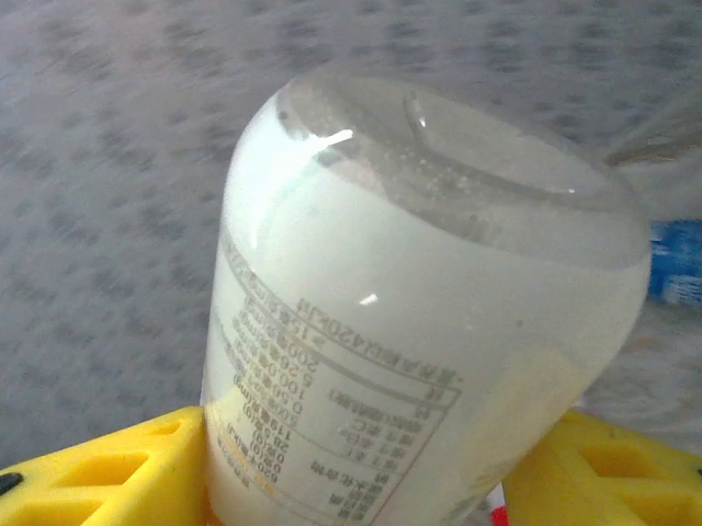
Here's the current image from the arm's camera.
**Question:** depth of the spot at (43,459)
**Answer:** Roughly 6.8 centimetres.

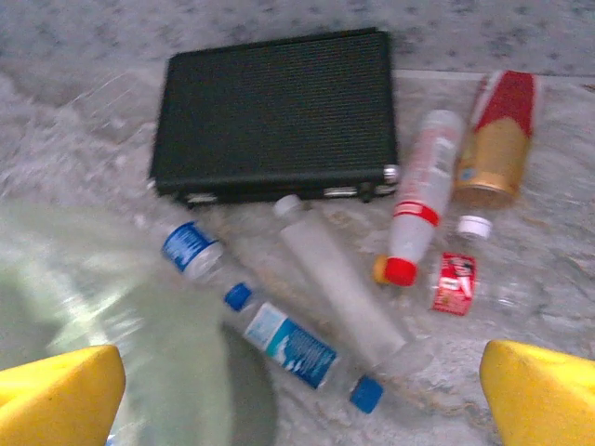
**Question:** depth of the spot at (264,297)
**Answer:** Roughly 42.7 centimetres.

